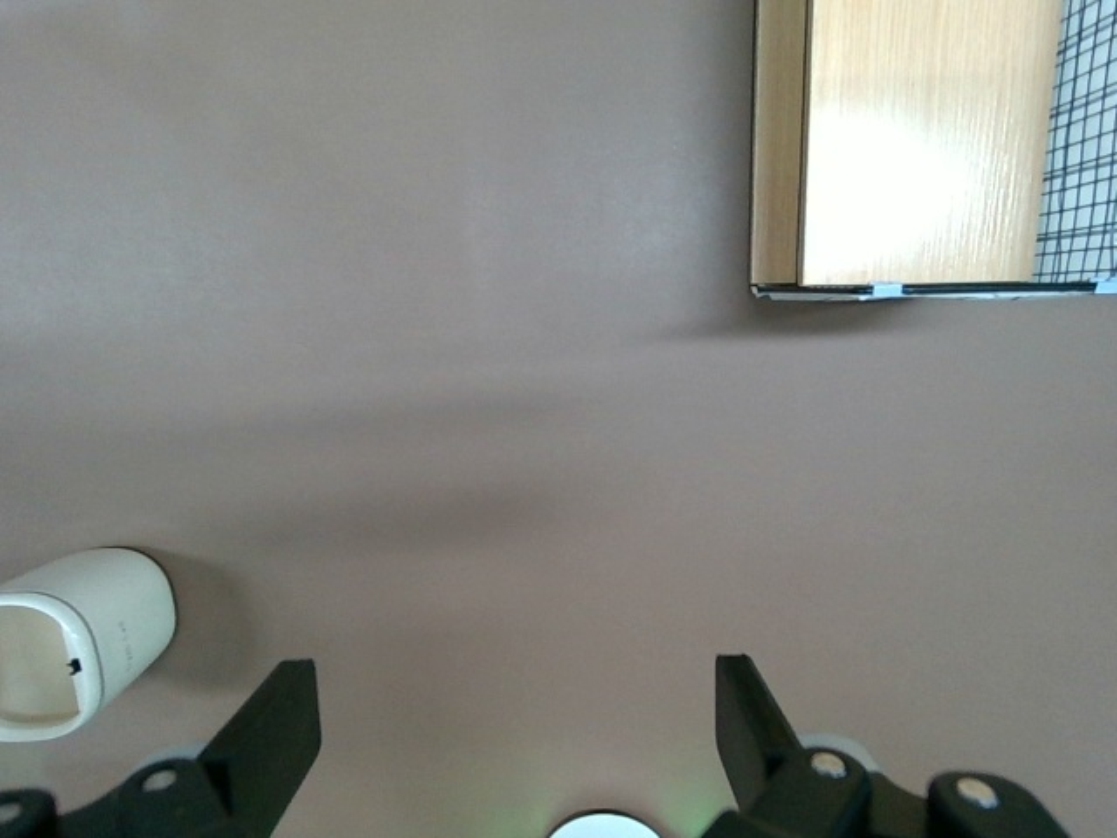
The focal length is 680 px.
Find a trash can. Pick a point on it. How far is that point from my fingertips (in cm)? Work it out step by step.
Where the fingertips would meet: at (524, 651), depth ≈ 15.5 cm
Trash can: at (88, 620), depth ≈ 56.1 cm
Ahead = object depth - fingertip depth = 56.1 - 15.5 = 40.6 cm
Right of the fingertips ≈ -39.3 cm
Down from the fingertips ≈ 11.6 cm
Straight-line distance = sqrt(ahead^2 + right^2 + down^2) = sqrt(40.6^2 + (-39.3)^2 + 11.6^2) = 57.7 cm
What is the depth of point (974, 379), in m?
0.623
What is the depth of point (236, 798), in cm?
10.5
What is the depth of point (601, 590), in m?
0.671
